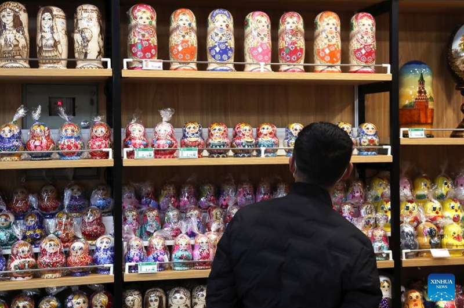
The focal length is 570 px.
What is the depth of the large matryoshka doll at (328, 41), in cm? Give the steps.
Edge pixels: (327, 10), (327, 72)
Physical size ≈ 27.1 cm
Size in pixels = 72 − 10 = 62 px
Distance = focal length × physical size / size in pixels = 570 × 27.1 / 62 = 249.1 cm
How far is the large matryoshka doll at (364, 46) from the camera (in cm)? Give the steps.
Edge pixels: (363, 11), (362, 72)
Physical size ≈ 27.3 cm
Size in pixels = √((363 − 362)² + (72 − 11)²) = 61 px
Distance = focal length × physical size / size in pixels = 570 × 27.3 / 61 = 255.1 cm
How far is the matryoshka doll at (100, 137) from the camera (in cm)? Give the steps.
Edge pixels: (99, 115), (99, 159)
Physical size ≈ 17.8 cm
Size in pixels = 159 − 115 = 44 px
Distance = focal length × physical size / size in pixels = 570 × 17.8 / 44 = 230.6 cm
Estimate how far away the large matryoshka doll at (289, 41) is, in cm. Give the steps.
Edge pixels: (291, 11), (291, 72)
Physical size ≈ 26.5 cm
Size in pixels = 72 − 11 = 61 px
Distance = focal length × physical size / size in pixels = 570 × 26.5 / 61 = 247.6 cm
